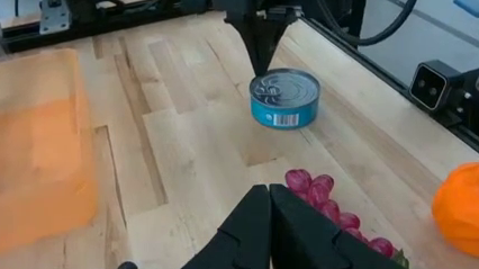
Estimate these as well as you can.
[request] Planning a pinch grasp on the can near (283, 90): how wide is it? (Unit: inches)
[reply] 3
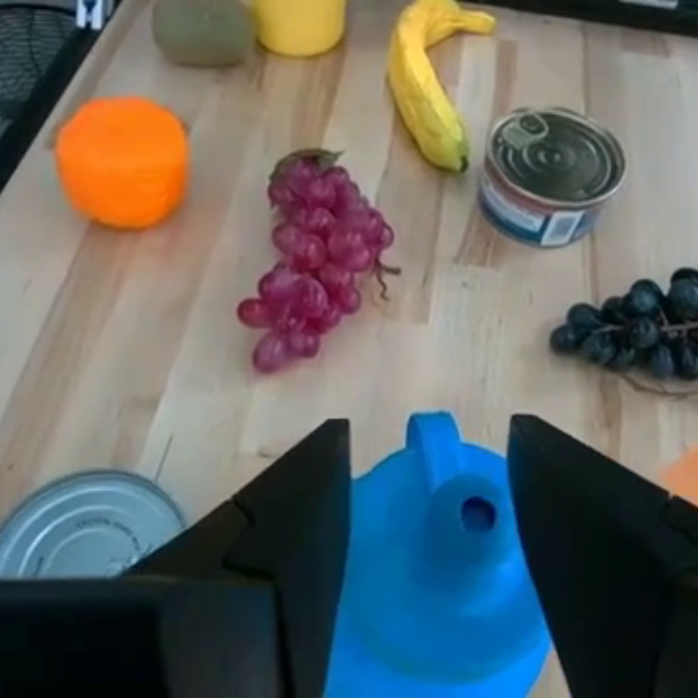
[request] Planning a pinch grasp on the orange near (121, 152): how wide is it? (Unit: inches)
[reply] 3
